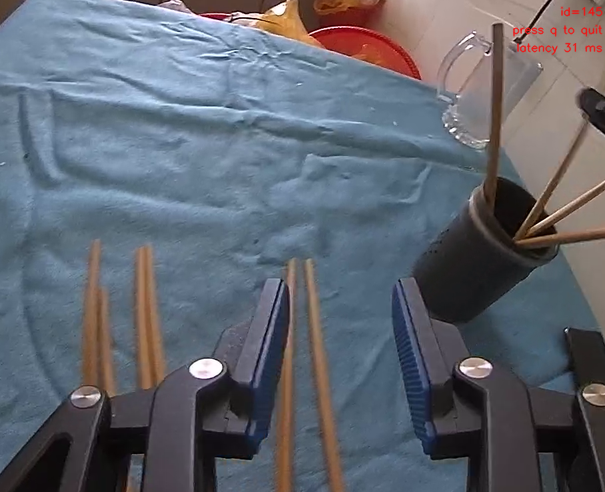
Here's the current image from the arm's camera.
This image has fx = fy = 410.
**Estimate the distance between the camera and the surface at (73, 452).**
about 6.0 centimetres

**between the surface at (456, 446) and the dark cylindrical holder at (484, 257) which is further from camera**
the dark cylindrical holder at (484, 257)

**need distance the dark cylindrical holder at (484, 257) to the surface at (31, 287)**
about 30.2 centimetres

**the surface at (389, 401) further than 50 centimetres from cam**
no

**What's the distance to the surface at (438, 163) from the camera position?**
about 46.3 centimetres

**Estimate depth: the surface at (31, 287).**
about 21.3 centimetres

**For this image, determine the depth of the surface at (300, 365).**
about 25.8 centimetres

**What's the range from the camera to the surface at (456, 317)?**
about 32.2 centimetres

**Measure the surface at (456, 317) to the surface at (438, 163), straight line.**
about 21.6 centimetres

